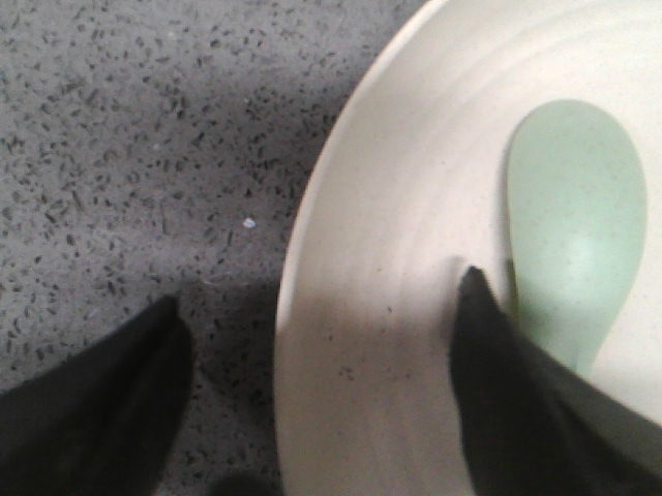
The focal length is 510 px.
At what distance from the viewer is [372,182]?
0.12 metres

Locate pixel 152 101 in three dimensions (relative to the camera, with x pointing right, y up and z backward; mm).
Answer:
(-48, 33, -138)

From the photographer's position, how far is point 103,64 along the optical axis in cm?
13.8

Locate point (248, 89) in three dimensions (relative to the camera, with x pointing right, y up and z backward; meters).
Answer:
(-0.023, 0.037, -0.140)

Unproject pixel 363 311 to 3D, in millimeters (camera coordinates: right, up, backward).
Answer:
(8, -22, -128)

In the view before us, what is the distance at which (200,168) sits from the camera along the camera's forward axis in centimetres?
13.7

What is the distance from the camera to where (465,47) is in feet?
0.41

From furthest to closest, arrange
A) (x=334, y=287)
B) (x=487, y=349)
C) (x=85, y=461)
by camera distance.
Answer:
(x=334, y=287)
(x=487, y=349)
(x=85, y=461)

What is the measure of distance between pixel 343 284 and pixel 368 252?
1.1cm

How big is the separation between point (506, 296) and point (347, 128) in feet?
0.21

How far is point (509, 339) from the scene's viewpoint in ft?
0.31

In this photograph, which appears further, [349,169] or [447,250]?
[447,250]

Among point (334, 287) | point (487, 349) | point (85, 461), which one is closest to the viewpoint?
point (85, 461)

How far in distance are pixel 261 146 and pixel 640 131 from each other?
104 millimetres

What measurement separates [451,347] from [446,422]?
2.4 centimetres

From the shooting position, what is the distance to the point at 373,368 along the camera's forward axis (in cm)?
13.0

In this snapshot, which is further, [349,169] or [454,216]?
[454,216]

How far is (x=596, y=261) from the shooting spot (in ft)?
0.43

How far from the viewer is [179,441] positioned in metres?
0.13

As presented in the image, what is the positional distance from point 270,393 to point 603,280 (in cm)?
9.1

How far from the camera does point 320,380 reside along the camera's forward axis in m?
0.12

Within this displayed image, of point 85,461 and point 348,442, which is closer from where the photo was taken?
point 85,461

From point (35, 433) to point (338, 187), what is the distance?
7.3 cm
